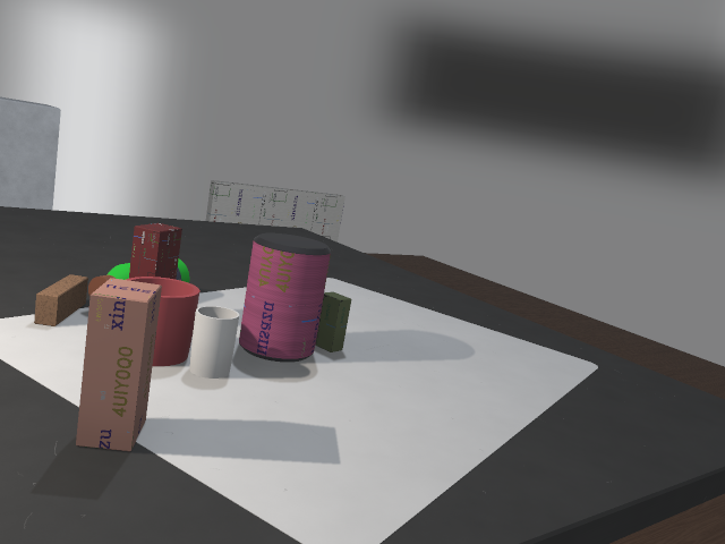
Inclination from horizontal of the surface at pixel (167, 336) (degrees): 87
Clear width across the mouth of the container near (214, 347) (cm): 3.3
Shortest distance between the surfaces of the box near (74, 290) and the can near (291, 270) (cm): 16.4
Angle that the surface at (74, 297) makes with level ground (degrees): 90
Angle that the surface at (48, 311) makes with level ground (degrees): 90
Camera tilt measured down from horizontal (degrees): 11
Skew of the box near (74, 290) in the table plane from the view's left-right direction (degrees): 86
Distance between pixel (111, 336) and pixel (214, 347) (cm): 15.0
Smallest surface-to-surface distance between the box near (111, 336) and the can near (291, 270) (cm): 16.6
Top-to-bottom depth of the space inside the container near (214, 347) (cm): 5.0
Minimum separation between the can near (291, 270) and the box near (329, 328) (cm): 1.1
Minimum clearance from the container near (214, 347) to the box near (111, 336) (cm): 9.4
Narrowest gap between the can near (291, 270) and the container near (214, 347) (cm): 3.9
